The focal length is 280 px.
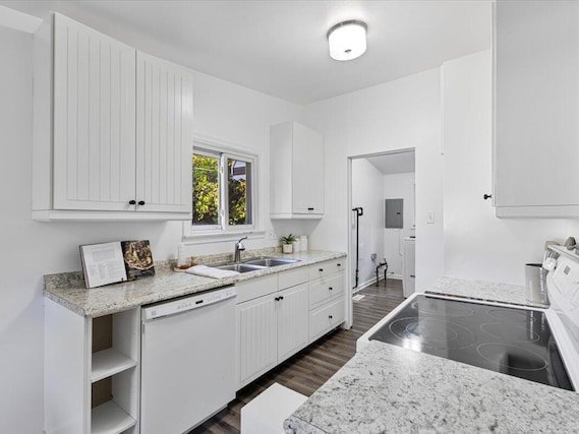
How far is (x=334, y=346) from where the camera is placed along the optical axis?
114 inches

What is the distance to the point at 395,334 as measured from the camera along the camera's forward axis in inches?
40.3

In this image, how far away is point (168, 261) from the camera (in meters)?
2.33

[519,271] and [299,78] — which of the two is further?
[299,78]

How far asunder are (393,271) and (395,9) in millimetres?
5216

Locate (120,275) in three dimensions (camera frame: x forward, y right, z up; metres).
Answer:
(1.87, -1.07, -0.38)

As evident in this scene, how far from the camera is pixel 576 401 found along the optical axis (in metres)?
0.61

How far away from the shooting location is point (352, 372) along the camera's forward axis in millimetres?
770

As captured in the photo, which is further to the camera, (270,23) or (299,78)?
(299,78)

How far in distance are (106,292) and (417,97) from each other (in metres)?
3.03

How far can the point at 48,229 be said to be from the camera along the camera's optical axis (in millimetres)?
1806

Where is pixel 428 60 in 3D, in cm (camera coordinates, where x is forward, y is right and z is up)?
(247, 125, 139)

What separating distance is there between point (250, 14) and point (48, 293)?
83.3 inches

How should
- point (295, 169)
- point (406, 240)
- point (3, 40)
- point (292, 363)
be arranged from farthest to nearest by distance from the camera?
1. point (406, 240)
2. point (295, 169)
3. point (292, 363)
4. point (3, 40)

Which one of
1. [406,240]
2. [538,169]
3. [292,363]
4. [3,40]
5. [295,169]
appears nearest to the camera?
[538,169]

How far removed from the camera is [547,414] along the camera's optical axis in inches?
23.1

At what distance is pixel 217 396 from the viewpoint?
72.5 inches

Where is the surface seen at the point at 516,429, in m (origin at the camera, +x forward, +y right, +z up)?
(0.54, 0.45, -0.43)

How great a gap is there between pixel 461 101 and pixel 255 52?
5.34 ft

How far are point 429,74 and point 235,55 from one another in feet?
5.98

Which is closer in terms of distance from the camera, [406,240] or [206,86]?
[206,86]

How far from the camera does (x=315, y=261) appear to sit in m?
2.76

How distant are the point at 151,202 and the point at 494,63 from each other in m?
2.01
